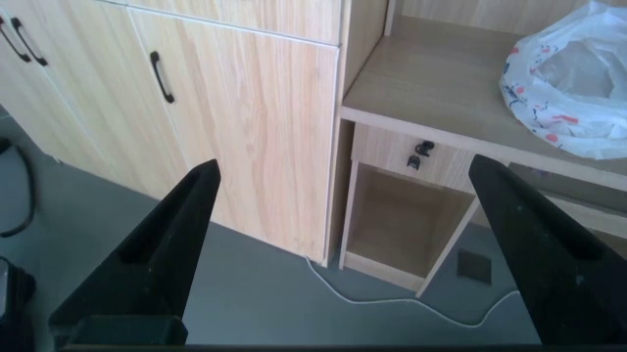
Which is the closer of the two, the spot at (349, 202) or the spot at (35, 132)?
spot at (349, 202)
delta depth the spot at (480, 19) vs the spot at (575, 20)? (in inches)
7.9
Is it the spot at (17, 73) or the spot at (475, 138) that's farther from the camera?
spot at (17, 73)
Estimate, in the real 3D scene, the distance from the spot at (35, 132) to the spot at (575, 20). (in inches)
63.9
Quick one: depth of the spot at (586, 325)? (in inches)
2.9
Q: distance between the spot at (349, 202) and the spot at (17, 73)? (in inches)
41.2
